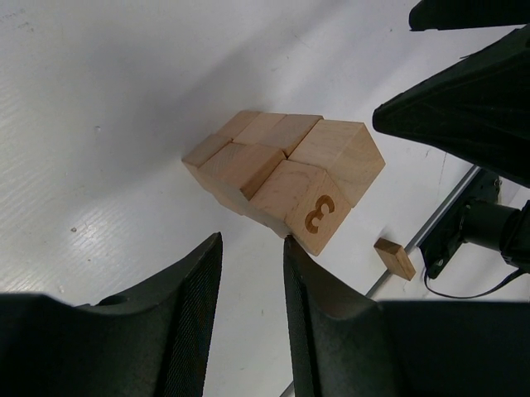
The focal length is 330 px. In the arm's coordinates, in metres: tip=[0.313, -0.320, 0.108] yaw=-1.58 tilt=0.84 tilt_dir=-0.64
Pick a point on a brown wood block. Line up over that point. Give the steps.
Brown wood block: at (262, 124)
Where the gripper would land: (178, 197)
Gap right in the image ≈ 0.040 m
Gap up in the image ≈ 0.051 m
Image right, in the arm's axes = (cos(yaw), sin(yaw)) = (cos(-1.58), sin(-1.58)) = (-0.009, -1.000)
Image up, in the arm's axes = (-sin(yaw), cos(yaw)) = (1.000, -0.009)
Move = gap right * image right + gap up * image up = 0.040 * (-0.009, -1.000) + 0.051 * (1.000, -0.009) = (0.051, -0.040) m
New position = tip + move = (0.313, -0.320) + (0.051, -0.040) = (0.364, -0.360) m
Length of the move = sqrt(0.051^2 + (-0.040)^2) = 0.065 m
Already lined up (within 0.02 m)? 0.065 >= 0.02, so no
